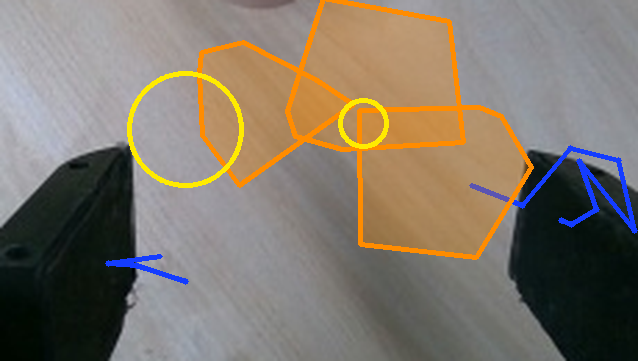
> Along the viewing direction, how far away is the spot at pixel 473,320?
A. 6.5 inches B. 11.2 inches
A
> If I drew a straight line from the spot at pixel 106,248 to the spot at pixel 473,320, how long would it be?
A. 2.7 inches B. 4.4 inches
B
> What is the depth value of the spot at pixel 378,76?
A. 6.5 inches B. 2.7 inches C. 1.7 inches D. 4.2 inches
A
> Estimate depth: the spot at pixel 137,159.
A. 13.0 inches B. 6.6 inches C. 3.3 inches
B
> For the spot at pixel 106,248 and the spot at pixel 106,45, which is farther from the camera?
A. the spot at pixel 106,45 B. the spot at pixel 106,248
A
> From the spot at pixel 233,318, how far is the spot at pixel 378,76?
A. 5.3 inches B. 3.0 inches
B
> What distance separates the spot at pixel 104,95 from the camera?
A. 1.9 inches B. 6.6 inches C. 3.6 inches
B
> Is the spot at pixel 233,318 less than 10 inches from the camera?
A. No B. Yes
B
